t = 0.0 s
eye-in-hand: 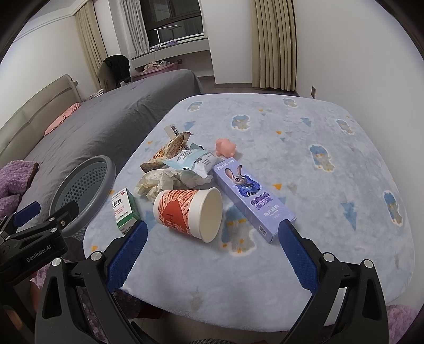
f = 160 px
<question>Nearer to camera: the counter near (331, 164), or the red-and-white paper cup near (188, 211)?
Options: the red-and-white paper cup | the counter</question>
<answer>the red-and-white paper cup</answer>
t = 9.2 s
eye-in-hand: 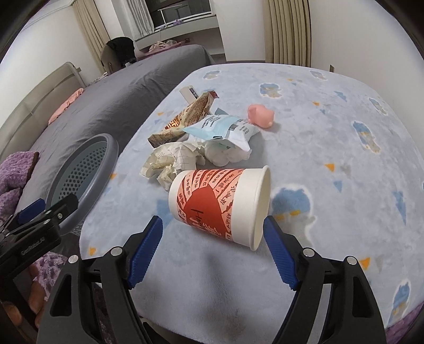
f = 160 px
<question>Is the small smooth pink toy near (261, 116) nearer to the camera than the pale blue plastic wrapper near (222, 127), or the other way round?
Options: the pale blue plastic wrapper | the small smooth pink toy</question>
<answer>the pale blue plastic wrapper</answer>
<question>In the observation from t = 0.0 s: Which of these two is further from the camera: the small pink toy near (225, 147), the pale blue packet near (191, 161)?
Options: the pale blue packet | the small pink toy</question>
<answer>the small pink toy</answer>
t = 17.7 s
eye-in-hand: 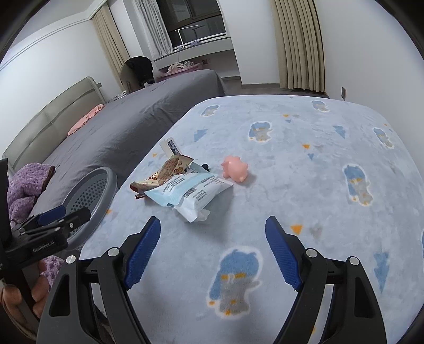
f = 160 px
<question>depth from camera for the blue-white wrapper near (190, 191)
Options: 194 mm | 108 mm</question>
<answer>194 mm</answer>
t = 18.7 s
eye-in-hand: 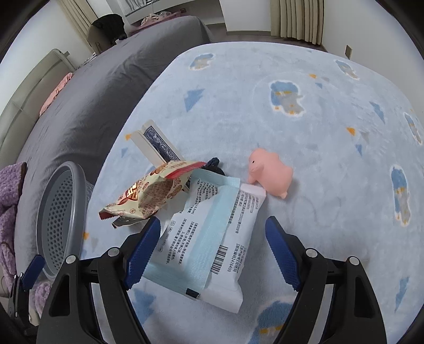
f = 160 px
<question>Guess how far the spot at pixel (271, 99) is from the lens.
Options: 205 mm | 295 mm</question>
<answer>205 mm</answer>
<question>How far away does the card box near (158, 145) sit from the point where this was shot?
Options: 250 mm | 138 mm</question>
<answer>138 mm</answer>
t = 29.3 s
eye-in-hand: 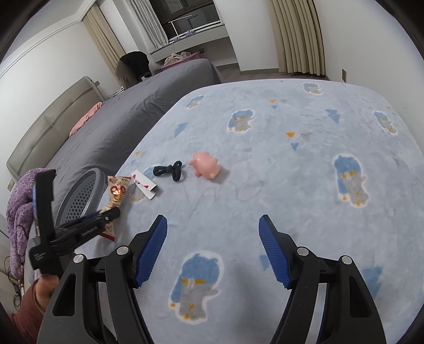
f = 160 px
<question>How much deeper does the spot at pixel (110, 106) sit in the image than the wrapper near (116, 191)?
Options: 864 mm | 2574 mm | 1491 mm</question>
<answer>864 mm</answer>
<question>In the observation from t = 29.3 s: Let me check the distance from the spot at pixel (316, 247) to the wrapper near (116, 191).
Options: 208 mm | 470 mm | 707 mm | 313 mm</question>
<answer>313 mm</answer>
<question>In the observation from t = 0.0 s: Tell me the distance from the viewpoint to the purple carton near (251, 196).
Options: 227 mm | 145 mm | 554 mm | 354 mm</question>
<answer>227 mm</answer>
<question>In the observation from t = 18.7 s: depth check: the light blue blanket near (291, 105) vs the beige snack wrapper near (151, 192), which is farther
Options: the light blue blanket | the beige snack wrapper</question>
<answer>the light blue blanket</answer>
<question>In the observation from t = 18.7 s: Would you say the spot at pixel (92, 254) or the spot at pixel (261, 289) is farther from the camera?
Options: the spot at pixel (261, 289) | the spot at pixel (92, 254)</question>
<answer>the spot at pixel (92, 254)</answer>
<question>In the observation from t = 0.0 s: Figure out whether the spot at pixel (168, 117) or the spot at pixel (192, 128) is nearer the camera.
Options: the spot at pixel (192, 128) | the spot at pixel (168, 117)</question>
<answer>the spot at pixel (192, 128)</answer>
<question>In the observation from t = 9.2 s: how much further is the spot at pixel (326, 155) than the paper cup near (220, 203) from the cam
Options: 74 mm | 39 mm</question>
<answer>74 mm</answer>
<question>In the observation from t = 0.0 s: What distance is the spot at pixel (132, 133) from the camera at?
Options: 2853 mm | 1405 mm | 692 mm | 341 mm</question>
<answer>692 mm</answer>
